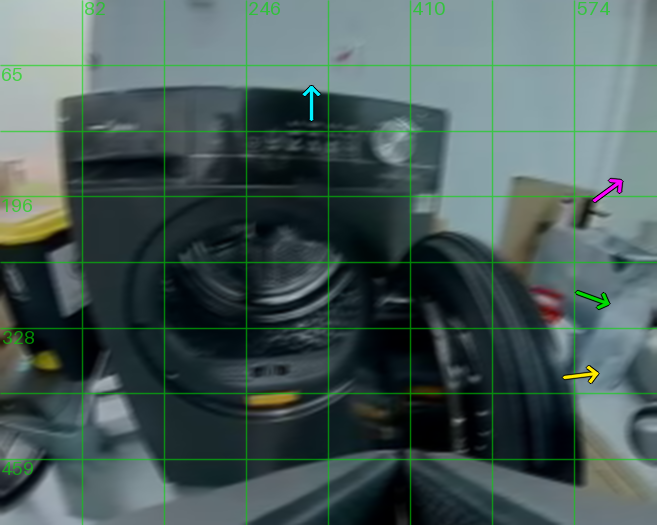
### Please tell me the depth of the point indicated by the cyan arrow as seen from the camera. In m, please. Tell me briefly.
Roughly 1.194 m from the viewpoint.

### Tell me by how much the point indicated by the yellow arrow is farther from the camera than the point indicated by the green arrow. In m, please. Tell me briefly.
Close to 0.189 m.

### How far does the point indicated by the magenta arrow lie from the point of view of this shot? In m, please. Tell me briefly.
Approximately 1.702 m.

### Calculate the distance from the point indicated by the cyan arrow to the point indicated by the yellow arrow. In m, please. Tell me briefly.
roughly 1.886 m

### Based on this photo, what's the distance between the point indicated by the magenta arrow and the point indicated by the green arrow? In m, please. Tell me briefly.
Roughly 1.206 m.

